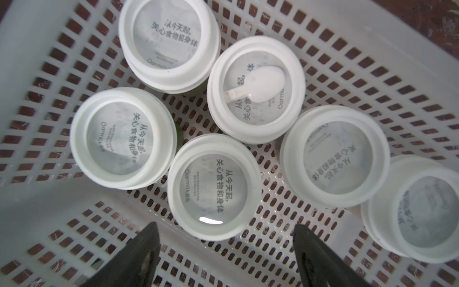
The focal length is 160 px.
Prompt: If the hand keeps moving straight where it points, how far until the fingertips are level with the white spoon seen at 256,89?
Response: Roughly 0.057 metres.

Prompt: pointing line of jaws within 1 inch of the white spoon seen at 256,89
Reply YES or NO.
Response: NO

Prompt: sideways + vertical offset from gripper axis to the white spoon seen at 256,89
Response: 0.021 metres to the right / 0.067 metres up.

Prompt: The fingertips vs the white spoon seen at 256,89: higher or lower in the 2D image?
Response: Lower.

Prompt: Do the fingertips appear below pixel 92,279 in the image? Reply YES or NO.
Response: NO.

